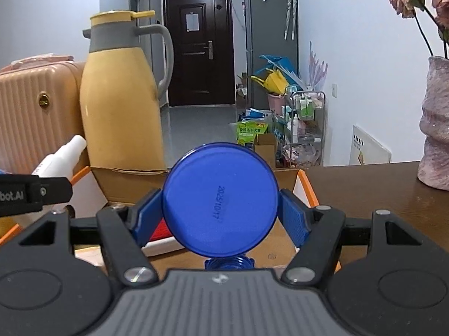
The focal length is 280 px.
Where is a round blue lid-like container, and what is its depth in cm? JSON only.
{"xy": [220, 203], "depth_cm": 13.3}
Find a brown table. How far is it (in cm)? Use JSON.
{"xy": [387, 195], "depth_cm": 40.2}
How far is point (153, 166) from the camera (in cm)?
45.6
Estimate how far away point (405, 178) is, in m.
0.45
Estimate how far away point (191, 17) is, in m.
4.32
